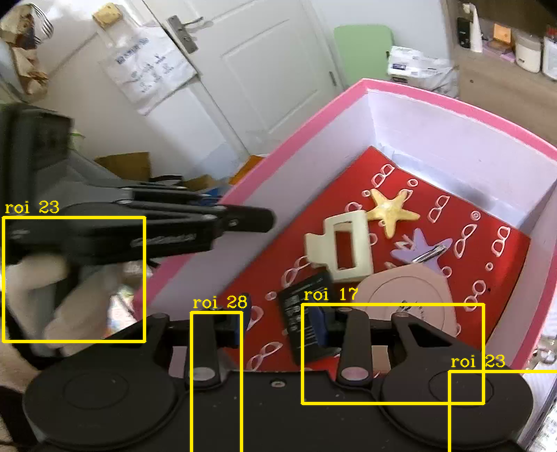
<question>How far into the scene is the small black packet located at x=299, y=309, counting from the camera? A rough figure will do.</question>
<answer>195 mm</answer>
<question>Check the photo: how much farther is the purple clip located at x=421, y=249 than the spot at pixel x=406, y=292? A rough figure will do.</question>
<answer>26 mm</answer>
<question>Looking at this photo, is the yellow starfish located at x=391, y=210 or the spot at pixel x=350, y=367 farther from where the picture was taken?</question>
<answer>The yellow starfish located at x=391, y=210</answer>
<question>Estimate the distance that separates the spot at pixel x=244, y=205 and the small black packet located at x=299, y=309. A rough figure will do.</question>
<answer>94 mm</answer>
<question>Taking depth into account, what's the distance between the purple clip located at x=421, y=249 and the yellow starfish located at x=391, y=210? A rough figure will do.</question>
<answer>46 mm</answer>
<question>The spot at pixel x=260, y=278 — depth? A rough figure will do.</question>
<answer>226 mm</answer>
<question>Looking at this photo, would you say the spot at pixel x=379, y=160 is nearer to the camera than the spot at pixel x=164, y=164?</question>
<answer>Yes</answer>
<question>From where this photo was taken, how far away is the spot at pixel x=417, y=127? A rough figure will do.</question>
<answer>192 mm</answer>
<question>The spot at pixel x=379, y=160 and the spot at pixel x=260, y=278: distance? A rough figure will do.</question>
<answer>169 mm</answer>
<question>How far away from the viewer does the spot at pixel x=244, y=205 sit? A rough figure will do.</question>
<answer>208 mm</answer>
